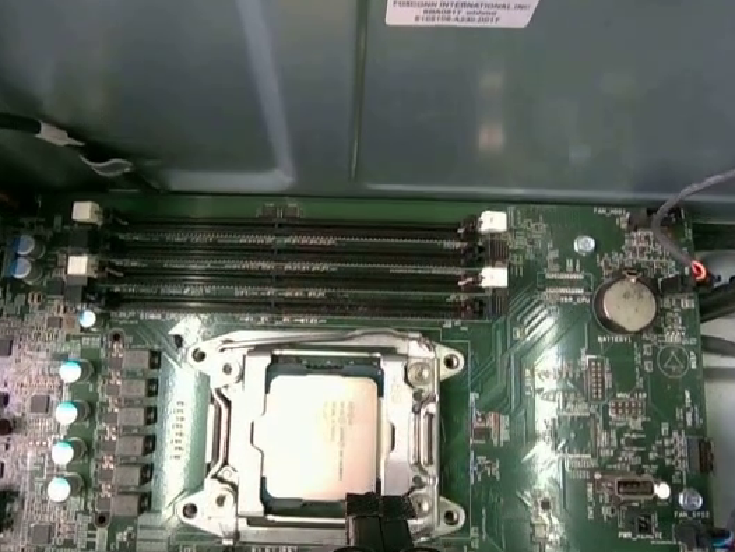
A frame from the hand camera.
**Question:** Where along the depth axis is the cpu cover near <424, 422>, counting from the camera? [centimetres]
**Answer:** 19.6cm

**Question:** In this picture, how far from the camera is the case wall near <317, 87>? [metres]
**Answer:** 0.144m

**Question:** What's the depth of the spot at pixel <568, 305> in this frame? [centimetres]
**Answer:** 21.4cm

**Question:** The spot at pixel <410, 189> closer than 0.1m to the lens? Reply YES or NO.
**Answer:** NO

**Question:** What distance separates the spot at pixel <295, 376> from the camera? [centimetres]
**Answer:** 19.5cm

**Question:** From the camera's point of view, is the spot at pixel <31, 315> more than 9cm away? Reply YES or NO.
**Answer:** YES

